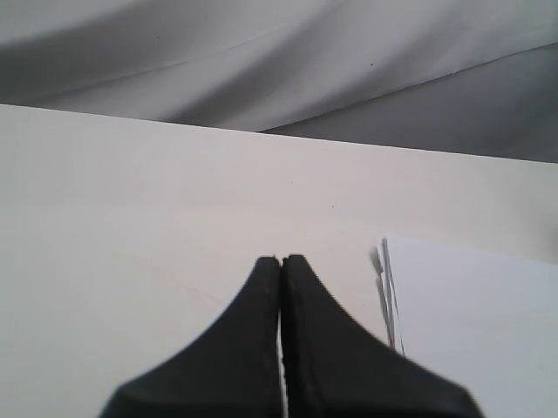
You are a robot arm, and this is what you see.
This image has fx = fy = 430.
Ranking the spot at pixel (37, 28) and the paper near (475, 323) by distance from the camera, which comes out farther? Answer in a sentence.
Of the spot at pixel (37, 28) and the paper near (475, 323), the one with the larger depth is the spot at pixel (37, 28).
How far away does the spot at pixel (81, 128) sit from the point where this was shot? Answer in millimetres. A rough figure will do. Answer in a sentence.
The z-distance from the camera to the spot at pixel (81, 128) is 645 mm.
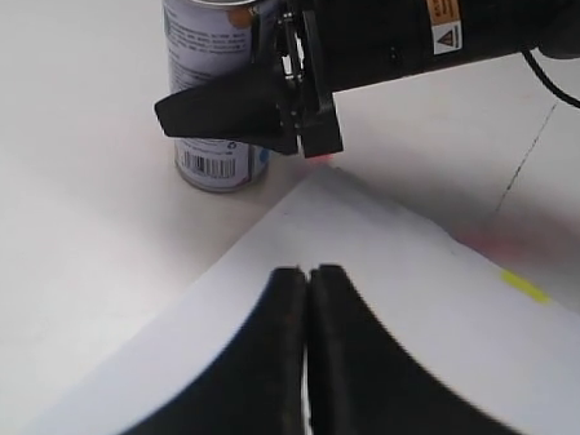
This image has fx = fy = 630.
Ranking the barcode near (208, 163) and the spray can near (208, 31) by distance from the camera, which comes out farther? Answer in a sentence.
Of the barcode near (208, 163) and the spray can near (208, 31), the one with the larger depth is the barcode.
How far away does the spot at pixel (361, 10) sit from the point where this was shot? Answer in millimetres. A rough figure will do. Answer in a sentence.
The z-distance from the camera to the spot at pixel (361, 10) is 309 mm.
